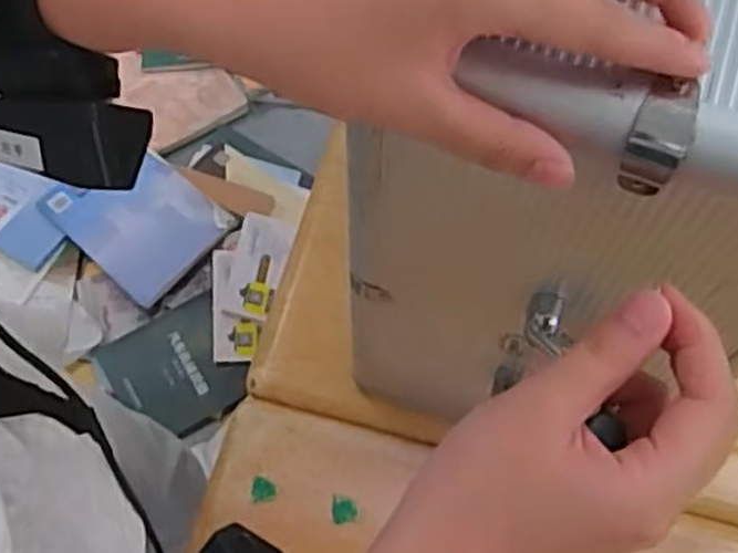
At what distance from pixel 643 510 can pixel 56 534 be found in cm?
25.8

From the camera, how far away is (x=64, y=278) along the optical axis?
135.0 centimetres

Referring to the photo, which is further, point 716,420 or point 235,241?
point 235,241

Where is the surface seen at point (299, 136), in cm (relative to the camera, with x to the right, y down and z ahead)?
(-12.1, -24.3, 149.3)

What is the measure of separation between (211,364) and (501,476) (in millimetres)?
1073

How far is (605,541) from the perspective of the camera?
26.1 centimetres

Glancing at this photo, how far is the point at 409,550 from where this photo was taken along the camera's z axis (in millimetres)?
281

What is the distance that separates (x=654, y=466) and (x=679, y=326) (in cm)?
4.7

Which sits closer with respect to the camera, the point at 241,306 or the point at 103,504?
the point at 103,504

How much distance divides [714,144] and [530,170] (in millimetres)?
58

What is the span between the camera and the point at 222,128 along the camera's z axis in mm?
1485

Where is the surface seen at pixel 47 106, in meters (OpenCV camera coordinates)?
(-0.106, -0.056, 0.282)

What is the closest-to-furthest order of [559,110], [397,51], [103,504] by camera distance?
[397,51]
[559,110]
[103,504]

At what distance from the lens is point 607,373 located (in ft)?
0.908

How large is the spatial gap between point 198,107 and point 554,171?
4.264 ft

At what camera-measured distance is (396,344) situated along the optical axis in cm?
57.1

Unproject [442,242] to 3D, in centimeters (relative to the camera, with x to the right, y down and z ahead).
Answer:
(4.5, -2.1, 53.0)

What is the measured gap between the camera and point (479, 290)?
536 millimetres

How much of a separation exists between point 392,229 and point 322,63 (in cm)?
28.2

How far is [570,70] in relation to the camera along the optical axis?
275mm

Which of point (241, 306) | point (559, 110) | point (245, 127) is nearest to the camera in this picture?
point (559, 110)

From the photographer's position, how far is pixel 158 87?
1517 mm

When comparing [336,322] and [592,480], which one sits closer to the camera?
[592,480]
